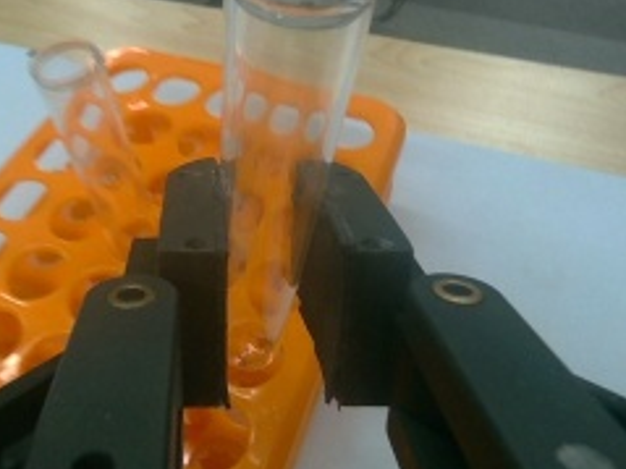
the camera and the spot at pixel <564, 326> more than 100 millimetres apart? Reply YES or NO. YES
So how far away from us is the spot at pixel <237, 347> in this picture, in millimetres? Estimated at 117 millimetres.
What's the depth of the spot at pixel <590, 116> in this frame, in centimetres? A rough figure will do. I'd estimate 32 centimetres.
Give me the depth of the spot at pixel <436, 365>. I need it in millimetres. Its depth is about 69 millimetres.
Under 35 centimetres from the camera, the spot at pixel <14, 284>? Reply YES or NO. YES
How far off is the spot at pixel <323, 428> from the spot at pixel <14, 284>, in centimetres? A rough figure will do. Around 11 centimetres.
